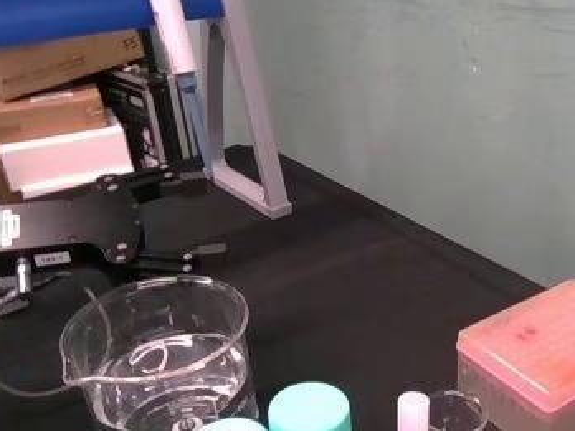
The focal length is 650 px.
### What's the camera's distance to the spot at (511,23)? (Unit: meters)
0.836

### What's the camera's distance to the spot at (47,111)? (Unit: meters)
1.786

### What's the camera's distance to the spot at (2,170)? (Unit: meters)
1.773

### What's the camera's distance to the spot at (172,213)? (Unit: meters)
0.755

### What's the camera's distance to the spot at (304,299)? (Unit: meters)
0.568

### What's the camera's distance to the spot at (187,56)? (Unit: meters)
0.629

